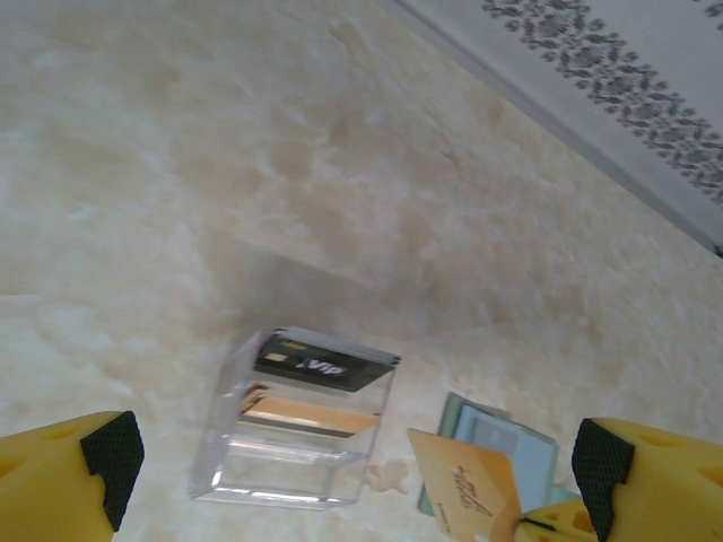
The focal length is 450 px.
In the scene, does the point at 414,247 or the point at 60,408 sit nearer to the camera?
the point at 60,408

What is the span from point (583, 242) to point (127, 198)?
50.5cm

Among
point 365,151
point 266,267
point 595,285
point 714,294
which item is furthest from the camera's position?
point 714,294

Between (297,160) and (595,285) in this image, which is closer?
(297,160)

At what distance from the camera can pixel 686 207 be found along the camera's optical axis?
26.58 inches

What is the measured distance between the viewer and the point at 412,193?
0.428m

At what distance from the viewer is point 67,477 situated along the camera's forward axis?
7.2cm

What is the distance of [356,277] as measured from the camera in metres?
0.385

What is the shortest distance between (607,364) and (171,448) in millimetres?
496

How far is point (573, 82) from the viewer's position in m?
0.520

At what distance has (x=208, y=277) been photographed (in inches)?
12.77

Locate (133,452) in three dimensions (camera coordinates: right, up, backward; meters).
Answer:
(-0.046, -0.037, -0.092)

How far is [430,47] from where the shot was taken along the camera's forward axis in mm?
468

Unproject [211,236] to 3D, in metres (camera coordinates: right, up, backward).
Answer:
(-0.106, 0.028, -0.330)

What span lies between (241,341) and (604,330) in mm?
449

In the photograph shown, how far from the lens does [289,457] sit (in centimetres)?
33.3

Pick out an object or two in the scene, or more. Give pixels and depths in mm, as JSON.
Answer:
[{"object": "black VIP card", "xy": [322, 364], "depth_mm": 294}, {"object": "held credit card", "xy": [469, 486], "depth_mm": 219}, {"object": "orange card", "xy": [305, 416], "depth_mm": 291}, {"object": "card holder", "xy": [299, 440], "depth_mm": 338}]

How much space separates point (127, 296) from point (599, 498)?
0.292 meters
